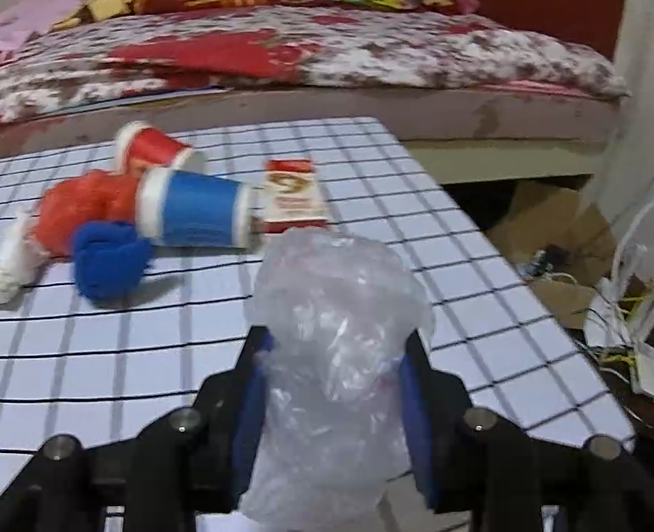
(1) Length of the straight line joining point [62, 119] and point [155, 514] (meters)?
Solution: About 0.642 meters
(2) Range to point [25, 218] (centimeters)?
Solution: About 29.3 centimeters
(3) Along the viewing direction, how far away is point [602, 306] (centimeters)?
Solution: About 87.4 centimeters
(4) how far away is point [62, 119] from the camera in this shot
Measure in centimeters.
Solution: About 52.0 centimeters
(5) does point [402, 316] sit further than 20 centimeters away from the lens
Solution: No
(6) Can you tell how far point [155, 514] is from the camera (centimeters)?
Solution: About 5.6 centimeters
